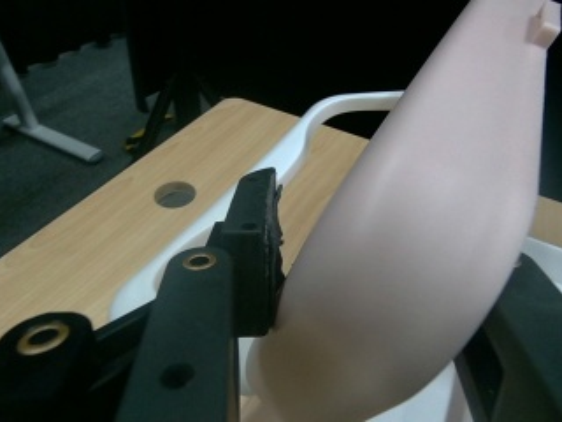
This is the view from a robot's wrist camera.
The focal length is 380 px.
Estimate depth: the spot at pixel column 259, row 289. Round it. 8 cm.
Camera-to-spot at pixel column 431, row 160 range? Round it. About 7 cm from the camera.
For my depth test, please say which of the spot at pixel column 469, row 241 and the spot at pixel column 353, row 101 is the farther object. The spot at pixel column 353, row 101 is further away.
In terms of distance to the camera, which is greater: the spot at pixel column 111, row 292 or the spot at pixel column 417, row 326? It's the spot at pixel column 111, row 292.
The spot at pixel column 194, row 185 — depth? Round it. It's roughly 49 cm from the lens.
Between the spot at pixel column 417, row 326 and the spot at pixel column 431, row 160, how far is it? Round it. Roughly 3 cm in a straight line.
